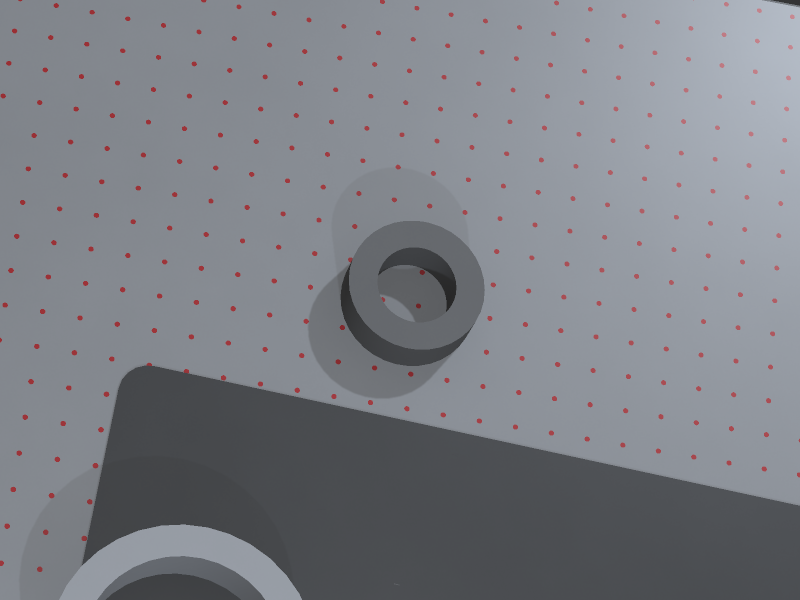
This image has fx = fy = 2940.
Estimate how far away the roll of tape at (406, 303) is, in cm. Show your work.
Physical span ~ 5.8 cm
Edges: (380, 357), (444, 229)
Apparent span = sqrt((444 - 380)**2 + (357 - 229)**2) = 143 px
Depth = focal length * physical span / apparent span = 2940 * 5.8 / 143 = 119.2 cm
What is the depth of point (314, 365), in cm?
116.4
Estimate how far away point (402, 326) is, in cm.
115.7
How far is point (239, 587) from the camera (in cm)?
111.3
